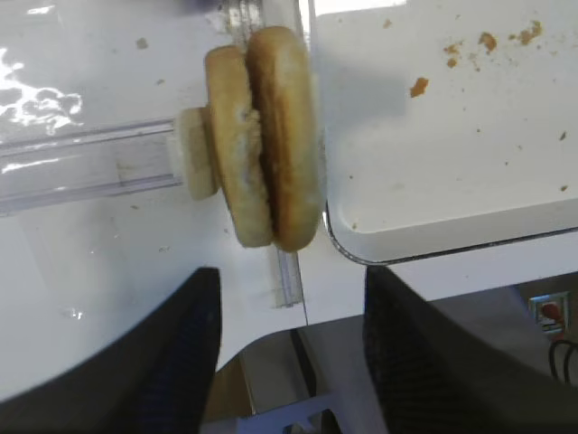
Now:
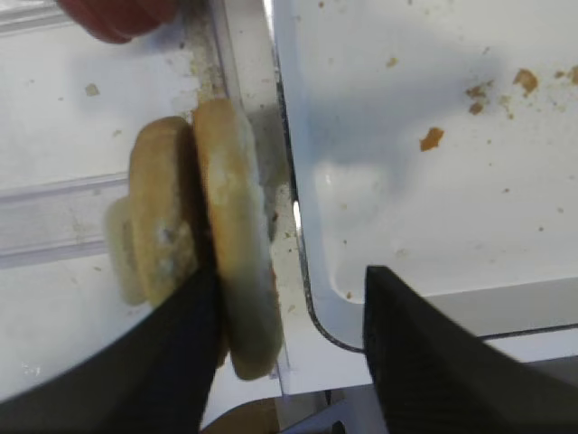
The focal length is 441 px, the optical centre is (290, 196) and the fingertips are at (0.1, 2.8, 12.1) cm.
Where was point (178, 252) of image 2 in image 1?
[250, 131]
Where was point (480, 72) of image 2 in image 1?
[453, 34]
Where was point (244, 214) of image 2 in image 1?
[305, 91]
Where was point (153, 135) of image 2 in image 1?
[222, 52]
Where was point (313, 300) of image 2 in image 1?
[330, 218]
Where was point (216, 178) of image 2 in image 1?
[283, 66]
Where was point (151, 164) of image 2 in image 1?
[228, 66]
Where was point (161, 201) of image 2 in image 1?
[239, 89]
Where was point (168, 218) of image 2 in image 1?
[245, 102]
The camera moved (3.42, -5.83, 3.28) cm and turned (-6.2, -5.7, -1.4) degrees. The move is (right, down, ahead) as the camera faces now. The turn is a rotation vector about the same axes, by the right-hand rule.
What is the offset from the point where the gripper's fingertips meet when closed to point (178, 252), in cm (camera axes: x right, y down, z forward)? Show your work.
Same point in image 1: (250, 131)
Lens distortion: small
Without the rotation = (250, 131) rotated by (6.2, 5.7, 1.4) degrees = (296, 81)
Disparity in y = 81 - 252 = -171 px
Pixels from centre = 81 - 196 = -115 px
Depth = (focal length * move down - pixels from centre * move ahead) / disparity = (441 * (-5.83) - (-115) * 3.28) / (-171) = (-2571.03 - (-377.2)) / (-171) = -2193.83 / (-171) = 12.8 cm
Right of the camera = (x - centre x) * depth / focal length = (178 - 290) * 12.8 / 441 = -3.3 cm
Down from the camera = (y - centre y) * depth / focal length = (252 - 196) * 12.8 / 441 = 1.6 cm
Offset = (right, down, depth) - fingertips = (-3.3, 1.6, 12.8) - (0.1, 2.8, 12.1) = (-3.4, -1.2, 0.7) cm
Would closing now pinch that exact spot? maybe
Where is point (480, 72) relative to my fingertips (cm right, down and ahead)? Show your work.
Same point in image 1: (453, 34)
Lens distortion: small
Without the rotation = (453, 34) rotated by (6.2, 5.7, 1.4) degrees = (519, -27)
Disparity in y = -27 - 72 = -99 px
Pixels from centre = -27 - 196 = -223 px
Depth = (focal length * move down - pixels from centre * move ahead) / disparity = (441 * (-5.83) - (-223) * 3.28) / (-99) = (-2571.03 - (-731.44)) / (-99) = -1839.59 / (-99) = 18.6 cm
Right of the camera = (x - centre x) * depth / focal length = (480 - 290) * 18.6 / 441 = 8.0 cm
Down from the camera = (y - centre y) * depth / focal length = (72 - 196) * 18.6 / 441 = -5.2 cm
Offset = (right, down, depth) - fingertips = (8.0, -5.2, 18.6) - (0.1, 2.8, 12.1) = (7.9, -8.0, 6.5) cm
Would closing now pinch that exact spot? no
